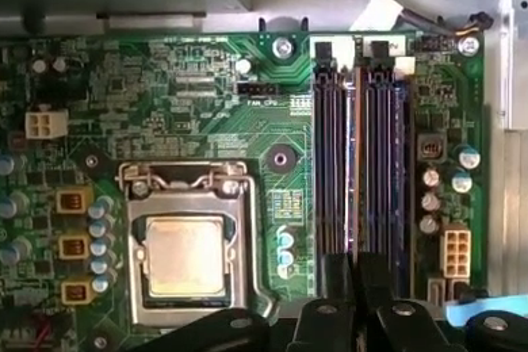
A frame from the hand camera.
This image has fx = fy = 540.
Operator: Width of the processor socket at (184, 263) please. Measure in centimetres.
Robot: About 3.0 centimetres.
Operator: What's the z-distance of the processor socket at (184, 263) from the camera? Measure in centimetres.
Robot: About 21.1 centimetres.
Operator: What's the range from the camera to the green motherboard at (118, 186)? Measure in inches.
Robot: About 8.3 inches.
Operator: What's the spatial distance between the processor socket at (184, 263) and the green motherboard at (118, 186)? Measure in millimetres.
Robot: About 40 millimetres.
